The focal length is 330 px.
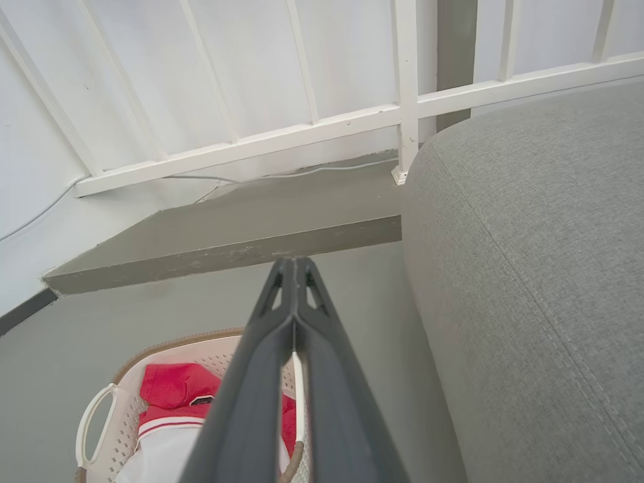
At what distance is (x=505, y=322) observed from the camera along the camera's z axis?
0.819 feet

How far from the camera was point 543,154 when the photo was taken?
323 mm

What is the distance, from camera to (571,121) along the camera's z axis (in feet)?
1.138

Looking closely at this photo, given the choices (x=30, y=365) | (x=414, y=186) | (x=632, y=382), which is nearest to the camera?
(x=632, y=382)

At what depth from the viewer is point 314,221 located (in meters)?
0.773

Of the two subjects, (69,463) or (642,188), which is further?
(69,463)

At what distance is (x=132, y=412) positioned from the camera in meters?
0.451

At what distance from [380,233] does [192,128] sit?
65.0 cm

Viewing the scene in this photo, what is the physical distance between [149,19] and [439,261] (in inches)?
36.20

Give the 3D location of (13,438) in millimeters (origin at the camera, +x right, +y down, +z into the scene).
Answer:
(-584, 377, 539)

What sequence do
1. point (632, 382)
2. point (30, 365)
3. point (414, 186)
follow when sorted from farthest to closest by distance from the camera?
point (30, 365), point (414, 186), point (632, 382)

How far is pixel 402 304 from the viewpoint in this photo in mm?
634

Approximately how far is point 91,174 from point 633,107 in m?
1.006

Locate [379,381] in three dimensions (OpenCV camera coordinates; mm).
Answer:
(89, 218, 527)

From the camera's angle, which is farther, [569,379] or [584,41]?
[584,41]

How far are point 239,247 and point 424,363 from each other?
0.461 m

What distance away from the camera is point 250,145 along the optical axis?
2.460 feet

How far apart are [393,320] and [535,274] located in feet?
1.251

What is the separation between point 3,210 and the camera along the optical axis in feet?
2.273

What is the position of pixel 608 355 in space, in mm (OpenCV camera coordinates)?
(156, 62, 192)

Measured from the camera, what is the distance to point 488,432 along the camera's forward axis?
26.1 cm

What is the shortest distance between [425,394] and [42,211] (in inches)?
37.46
